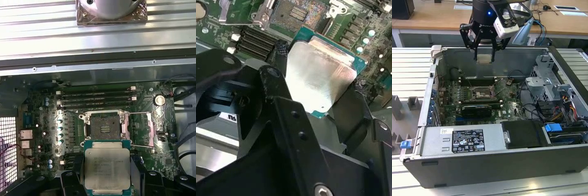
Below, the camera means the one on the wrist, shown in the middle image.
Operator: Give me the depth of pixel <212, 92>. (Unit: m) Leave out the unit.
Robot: 0.100
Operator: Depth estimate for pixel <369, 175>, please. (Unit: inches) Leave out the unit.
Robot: 3.4
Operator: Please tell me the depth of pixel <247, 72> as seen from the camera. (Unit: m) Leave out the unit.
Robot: 0.109
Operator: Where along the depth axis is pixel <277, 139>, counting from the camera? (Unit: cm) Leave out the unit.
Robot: 7.8
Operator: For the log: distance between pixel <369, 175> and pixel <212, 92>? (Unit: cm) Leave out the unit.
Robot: 6.8
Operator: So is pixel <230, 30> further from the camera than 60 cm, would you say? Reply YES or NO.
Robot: NO.
